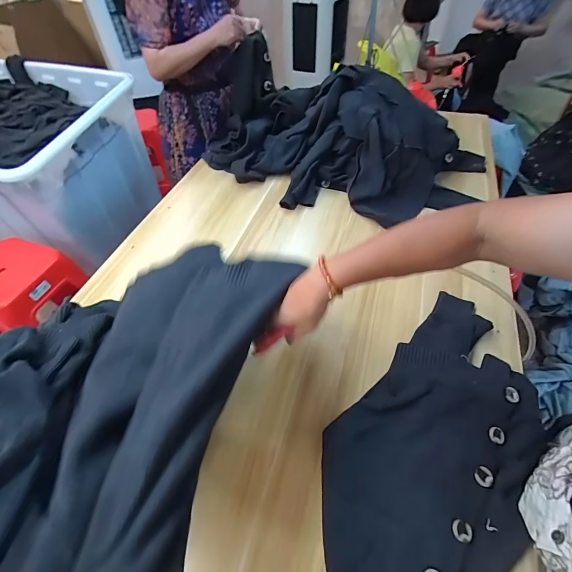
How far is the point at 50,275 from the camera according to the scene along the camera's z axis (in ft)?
3.748

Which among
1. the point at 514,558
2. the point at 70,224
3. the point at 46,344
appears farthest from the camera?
the point at 70,224

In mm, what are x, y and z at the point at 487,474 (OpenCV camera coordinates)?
(305, 286, 488)

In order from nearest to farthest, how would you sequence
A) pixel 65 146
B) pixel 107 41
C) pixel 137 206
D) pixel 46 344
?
pixel 46 344 < pixel 65 146 < pixel 137 206 < pixel 107 41

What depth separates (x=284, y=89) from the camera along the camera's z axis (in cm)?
108.6

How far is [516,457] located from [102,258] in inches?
61.78

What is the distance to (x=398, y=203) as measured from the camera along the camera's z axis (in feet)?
3.118

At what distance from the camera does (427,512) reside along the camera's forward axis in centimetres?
46.1

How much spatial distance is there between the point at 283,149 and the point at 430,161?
45.9 centimetres

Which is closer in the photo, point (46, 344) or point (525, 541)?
point (525, 541)

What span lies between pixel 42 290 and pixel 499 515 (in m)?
1.367

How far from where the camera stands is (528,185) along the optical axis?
7.082ft

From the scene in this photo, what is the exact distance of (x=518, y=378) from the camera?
0.611 m

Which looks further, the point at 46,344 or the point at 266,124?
the point at 266,124

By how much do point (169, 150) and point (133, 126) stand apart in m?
0.282

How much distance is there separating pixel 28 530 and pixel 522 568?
65.4 centimetres

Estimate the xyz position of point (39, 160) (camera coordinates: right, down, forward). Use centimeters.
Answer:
(-79.3, -40.3, 103.3)

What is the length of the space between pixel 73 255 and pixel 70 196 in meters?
0.298

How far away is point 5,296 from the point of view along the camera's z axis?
1.074 metres

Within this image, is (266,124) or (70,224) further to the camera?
(70,224)

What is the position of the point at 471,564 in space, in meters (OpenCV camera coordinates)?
(0.249, 0.373, 0.431)

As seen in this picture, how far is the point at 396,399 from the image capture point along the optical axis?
1.853ft

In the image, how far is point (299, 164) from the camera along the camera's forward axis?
1.045 m
